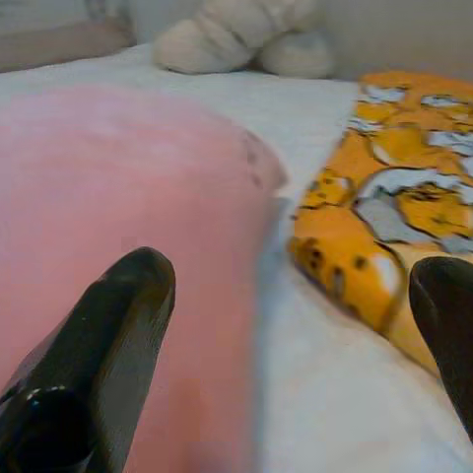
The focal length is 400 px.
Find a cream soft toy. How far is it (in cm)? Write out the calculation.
Pixel: (229, 33)
Edges: (157, 38), (325, 38)
Size in the image = 325 - 157 = 168 px
Physical size ≈ 43.2 cm
Distance from the camera = focal length × physical size / size in the image = 400 × 43.2 / 168 = 102.9 cm
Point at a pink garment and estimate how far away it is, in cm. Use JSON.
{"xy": [76, 177], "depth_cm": 20.3}
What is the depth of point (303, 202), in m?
0.44
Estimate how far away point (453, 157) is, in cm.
59.9
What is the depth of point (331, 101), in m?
0.85
